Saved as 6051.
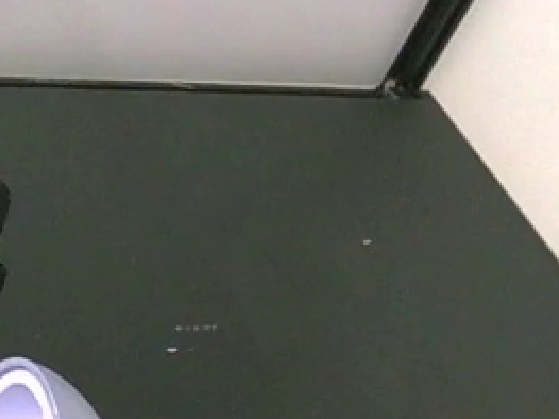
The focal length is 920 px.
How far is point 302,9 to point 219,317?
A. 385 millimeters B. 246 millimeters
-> A. 385 millimeters
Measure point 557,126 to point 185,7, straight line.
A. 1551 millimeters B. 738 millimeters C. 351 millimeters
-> C. 351 millimeters
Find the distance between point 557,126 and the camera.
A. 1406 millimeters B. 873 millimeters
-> B. 873 millimeters
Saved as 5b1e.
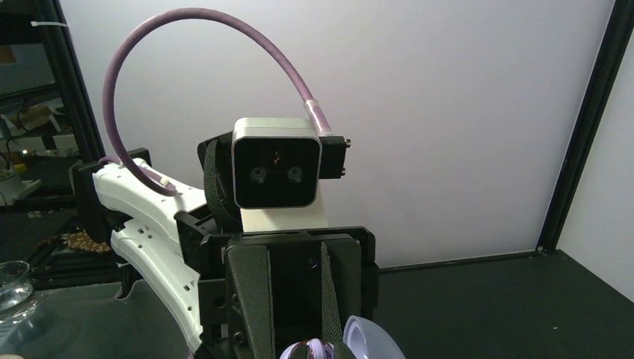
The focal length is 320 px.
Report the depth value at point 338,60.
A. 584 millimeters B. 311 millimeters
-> A. 584 millimeters
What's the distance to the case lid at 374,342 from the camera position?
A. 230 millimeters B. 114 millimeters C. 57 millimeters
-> B. 114 millimeters
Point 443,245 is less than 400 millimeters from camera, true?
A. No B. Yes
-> A. No
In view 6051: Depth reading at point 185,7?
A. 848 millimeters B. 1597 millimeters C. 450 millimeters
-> A. 848 millimeters
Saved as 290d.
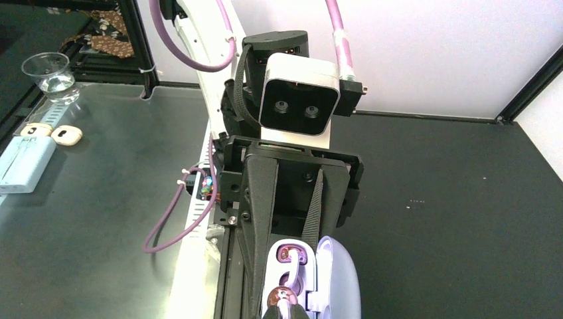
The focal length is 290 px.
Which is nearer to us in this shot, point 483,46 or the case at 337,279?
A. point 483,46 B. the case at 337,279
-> B. the case at 337,279
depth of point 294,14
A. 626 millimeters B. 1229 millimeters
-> A. 626 millimeters
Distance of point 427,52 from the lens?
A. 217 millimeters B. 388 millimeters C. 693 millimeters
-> C. 693 millimeters
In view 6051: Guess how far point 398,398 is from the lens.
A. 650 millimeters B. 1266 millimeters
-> A. 650 millimeters
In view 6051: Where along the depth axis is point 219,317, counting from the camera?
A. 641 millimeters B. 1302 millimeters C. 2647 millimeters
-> A. 641 millimeters
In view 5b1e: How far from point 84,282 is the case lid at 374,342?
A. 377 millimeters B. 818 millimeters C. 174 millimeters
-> B. 818 millimeters
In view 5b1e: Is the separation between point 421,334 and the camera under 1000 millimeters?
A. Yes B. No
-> A. Yes
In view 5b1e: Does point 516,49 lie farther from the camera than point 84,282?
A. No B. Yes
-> A. No
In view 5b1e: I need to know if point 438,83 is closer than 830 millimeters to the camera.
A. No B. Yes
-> B. Yes
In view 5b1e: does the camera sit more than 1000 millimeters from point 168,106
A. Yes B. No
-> B. No
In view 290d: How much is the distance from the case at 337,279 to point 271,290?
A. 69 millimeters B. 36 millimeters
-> B. 36 millimeters
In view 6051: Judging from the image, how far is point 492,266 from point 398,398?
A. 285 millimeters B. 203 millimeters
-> B. 203 millimeters
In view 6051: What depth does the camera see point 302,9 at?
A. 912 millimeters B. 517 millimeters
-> A. 912 millimeters
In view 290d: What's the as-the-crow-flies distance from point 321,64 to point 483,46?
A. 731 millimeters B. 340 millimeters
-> A. 731 millimeters
